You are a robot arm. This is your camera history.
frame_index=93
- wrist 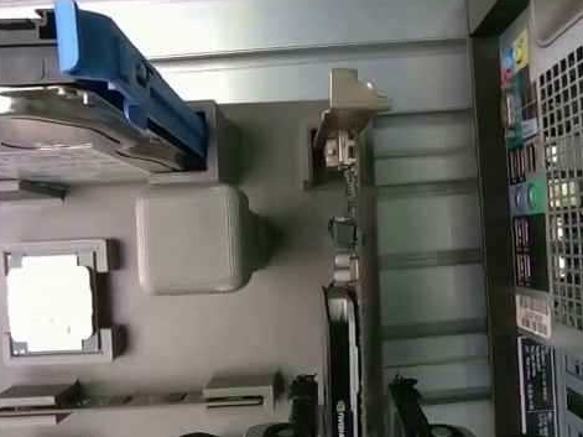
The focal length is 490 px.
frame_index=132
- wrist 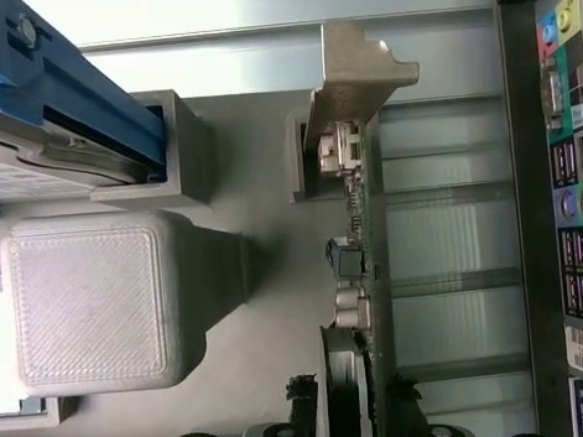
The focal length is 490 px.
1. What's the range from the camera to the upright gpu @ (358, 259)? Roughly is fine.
around 144 mm
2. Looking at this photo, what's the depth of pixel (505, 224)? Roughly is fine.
around 213 mm
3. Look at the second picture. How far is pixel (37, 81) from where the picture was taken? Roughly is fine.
around 101 mm
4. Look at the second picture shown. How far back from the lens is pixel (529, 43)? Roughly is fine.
around 202 mm
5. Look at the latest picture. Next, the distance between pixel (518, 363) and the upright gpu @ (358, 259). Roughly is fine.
around 119 mm
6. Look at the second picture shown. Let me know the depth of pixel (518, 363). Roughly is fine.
around 210 mm
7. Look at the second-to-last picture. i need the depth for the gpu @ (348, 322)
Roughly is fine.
around 191 mm
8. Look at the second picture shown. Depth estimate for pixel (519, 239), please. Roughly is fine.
around 201 mm
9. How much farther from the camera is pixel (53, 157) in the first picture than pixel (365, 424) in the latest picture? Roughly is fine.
56 mm
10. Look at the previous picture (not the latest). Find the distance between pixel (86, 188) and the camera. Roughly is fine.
around 273 mm
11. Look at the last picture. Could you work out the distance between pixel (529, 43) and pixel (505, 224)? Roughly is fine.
around 77 mm
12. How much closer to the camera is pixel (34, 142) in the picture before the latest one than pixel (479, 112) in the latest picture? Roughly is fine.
54 mm
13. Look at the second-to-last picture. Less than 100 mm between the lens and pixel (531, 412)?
no
